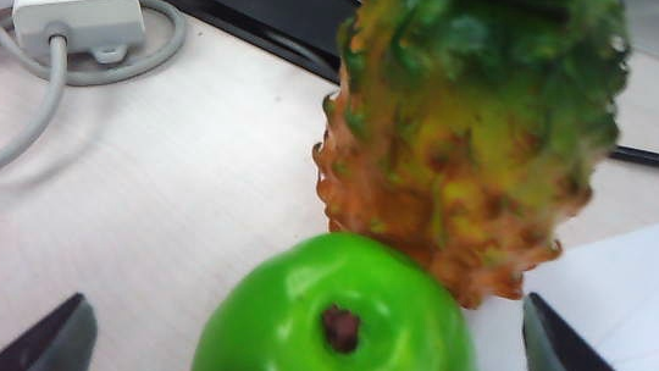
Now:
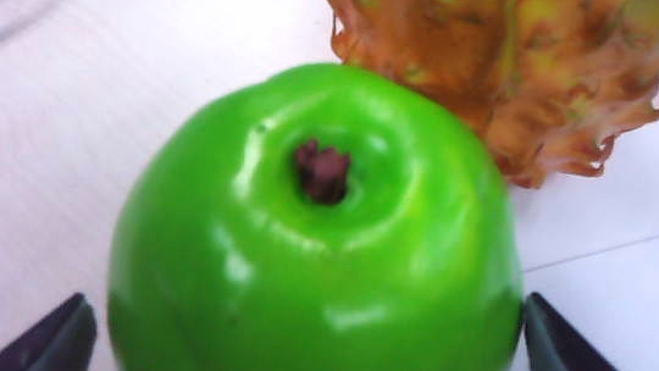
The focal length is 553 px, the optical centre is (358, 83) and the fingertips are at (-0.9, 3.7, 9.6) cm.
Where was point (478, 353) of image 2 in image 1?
out of view
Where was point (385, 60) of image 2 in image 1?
[356, 212]
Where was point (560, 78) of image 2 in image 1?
[476, 235]
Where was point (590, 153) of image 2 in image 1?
[509, 283]
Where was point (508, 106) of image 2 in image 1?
[442, 252]
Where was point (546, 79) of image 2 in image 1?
[466, 235]
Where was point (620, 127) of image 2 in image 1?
[528, 265]
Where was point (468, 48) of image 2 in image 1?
[412, 211]
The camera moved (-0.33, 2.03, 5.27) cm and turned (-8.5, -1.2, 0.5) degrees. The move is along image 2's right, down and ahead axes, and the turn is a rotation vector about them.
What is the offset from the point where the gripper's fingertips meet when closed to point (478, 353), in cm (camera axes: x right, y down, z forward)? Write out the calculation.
Same point in image 1: out of view, so can't triangulate
Depth ≈ 8.1 cm
Right of the camera = (x - centre x) * depth / focal length = (478 - 358) * 8.1 / 553 = 1.8 cm
Down from the camera = (y - centre y) * depth / focal length = (353 - 83) * 8.1 / 553 = 4.0 cm
From the fingertips = (right, down, depth) - fingertips = (1.8, 4.0, 8.1) - (-0.9, 3.7, 9.6) = (2.7, 0.3, -1.5) cm
Between the fingers? maybe
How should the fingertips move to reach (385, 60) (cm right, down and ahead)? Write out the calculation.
Same point in image 1: (356, 212)
Lens distortion: small
Without the rotation = (356, 212) rotated by (8.5, 1.2, -0.5) degrees = (368, 128)
Shift in y = 128 - 60 = 68 px
Pixels from centre = 128 - 83 = 45 px
Depth = (focal length * move down - pixels from centre * move ahead) / shift = (553 * 2.03 - 45 * 5.27) / 68 = (1122.59 - 237.15) / 68 = 885.44 / 68 = 13.0 cm
Right of the camera = (x - centre x) * depth / focal length = (385 - 358) * 13.0 / 553 = 0.6 cm
Down from the camera = (y - centre y) * depth / focal length = (60 - 83) * 13.0 / 553 = -0.5 cm
From the fingertips = (right, down, depth) - fingertips = (0.6, -0.5, 13.0) - (-0.9, 3.7, 9.6) = (1.5, -4.2, 3.4) cm
Between the fingers? no
